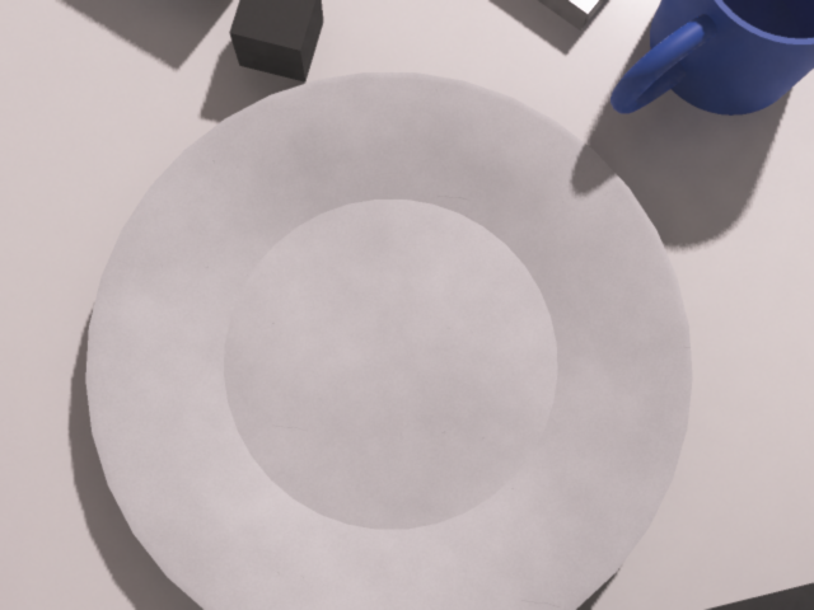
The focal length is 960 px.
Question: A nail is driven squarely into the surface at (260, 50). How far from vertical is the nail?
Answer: 90°

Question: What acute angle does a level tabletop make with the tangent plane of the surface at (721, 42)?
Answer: 89°

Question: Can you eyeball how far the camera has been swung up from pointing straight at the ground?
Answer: 12°

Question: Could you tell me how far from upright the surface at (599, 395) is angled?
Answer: 71°

